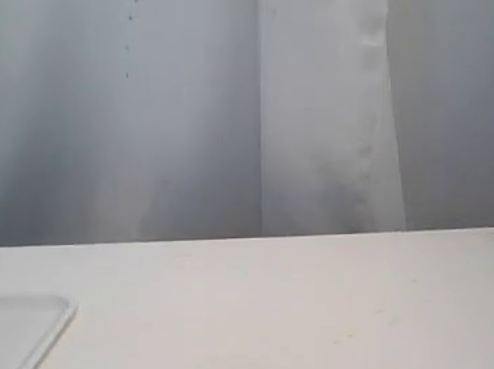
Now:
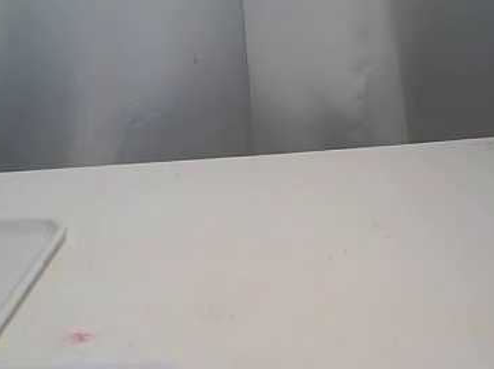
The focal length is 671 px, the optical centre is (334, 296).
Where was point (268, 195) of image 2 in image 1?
[275, 277]
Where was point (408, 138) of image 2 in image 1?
[408, 225]
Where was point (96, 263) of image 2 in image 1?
[103, 341]
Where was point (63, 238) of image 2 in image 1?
[73, 315]
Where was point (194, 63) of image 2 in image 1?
[209, 148]
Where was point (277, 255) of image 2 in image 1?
[282, 338]
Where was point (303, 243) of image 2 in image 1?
[308, 326]
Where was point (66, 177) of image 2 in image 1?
[79, 253]
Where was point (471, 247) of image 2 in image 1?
[473, 337]
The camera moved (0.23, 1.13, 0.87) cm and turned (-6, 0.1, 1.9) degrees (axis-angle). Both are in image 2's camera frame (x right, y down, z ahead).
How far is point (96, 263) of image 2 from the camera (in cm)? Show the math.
Match in image 1: (103, 341)
Lens distortion: small
With the camera's turn undone = (103, 341) rotated by (6, -0.1, -1.9) degrees = (103, 278)
Shift in y = 278 - 263 = 15 px
Pixels from centre = 278 - 296 = -18 px
Depth = (focal length × move down - pixels from centre × move ahead) / shift = (671 × 1.13 - (-18) × 0.87) / 15 = (758.23 - (-15.66)) / 15 = 773.89 / 15 = 51.6 cm
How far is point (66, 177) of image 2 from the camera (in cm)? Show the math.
Match in image 1: (79, 253)
Lens distortion: small
With the camera's turn undone = (79, 253) rotated by (6, -0.1, -1.9) degrees = (72, 190)
Shift in y = 190 - 177 = 13 px
Pixels from centre = 190 - 296 = -106 px
Depth = (focal length × move down - pixels from centre × move ahead) / shift = (671 × 1.13 - (-106) × 0.87) / 13 = (758.23 - (-92.22)) / 13 = 850.45 / 13 = 65.4 cm
